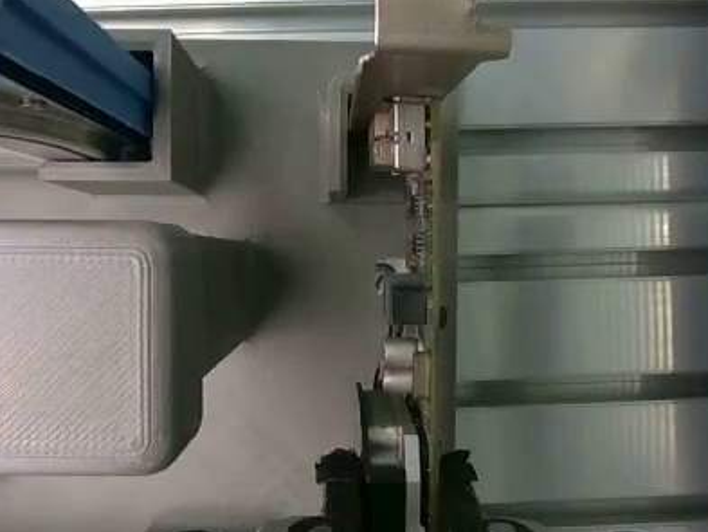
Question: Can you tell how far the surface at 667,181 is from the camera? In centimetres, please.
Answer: Approximately 22.3 cm

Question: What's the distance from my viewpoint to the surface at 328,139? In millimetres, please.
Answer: Approximately 180 mm

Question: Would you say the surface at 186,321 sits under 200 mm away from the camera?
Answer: Yes

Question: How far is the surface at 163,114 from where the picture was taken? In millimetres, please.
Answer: Approximately 178 mm

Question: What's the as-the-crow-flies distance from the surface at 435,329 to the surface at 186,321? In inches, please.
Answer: Approximately 2.7 in

